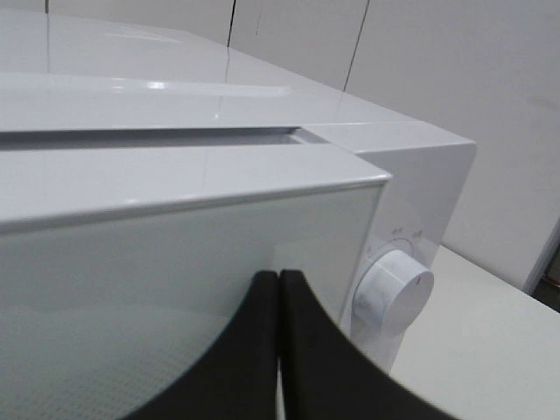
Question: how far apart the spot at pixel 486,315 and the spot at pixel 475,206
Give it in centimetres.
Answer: 17.4

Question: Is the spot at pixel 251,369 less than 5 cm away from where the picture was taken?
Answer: no

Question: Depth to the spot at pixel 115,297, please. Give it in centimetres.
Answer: 9.6

